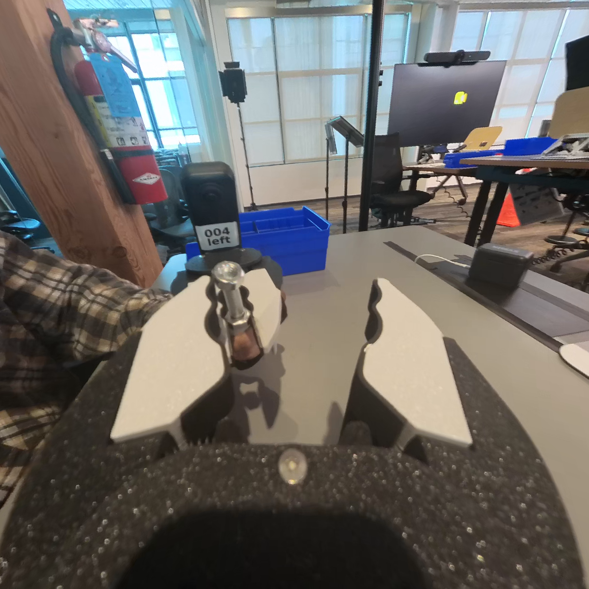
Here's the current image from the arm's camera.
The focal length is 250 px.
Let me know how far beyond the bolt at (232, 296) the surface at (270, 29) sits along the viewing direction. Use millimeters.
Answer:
Compared with the bolt at (232, 296), the surface at (270, 29) is farther from the lens by 3725mm.
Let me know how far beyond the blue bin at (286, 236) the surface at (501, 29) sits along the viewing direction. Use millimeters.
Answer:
Compared with the blue bin at (286, 236), the surface at (501, 29) is farther from the lens by 3837mm.
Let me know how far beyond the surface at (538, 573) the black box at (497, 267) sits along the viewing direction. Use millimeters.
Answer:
Compared with the surface at (538, 573), the black box at (497, 267) is farther from the lens by 392mm.
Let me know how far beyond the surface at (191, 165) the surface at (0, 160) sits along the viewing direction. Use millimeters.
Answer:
Compared with the surface at (191, 165), the surface at (0, 160) is farther from the lens by 2788mm.
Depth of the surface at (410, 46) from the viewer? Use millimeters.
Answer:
Measured from the camera, the surface at (410, 46) is 4214mm away.
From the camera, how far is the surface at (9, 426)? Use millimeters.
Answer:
The camera sees the surface at (9, 426) at a depth of 257mm.
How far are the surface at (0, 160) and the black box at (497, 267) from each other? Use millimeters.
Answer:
The direct distance between the surface at (0, 160) and the black box at (497, 267) works out to 4947mm.
